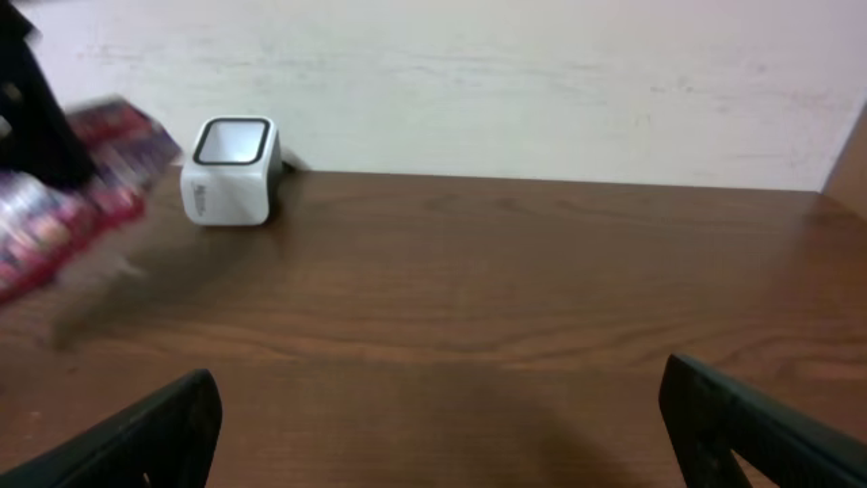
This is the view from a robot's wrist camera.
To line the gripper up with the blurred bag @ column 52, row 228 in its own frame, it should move 24 cm left and 3 cm down.
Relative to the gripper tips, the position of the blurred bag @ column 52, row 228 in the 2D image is higher.
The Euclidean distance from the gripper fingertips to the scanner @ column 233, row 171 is 42 cm.
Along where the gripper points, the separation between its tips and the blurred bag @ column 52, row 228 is 18 cm.
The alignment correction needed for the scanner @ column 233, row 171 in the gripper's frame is 20 cm left and 5 cm down.
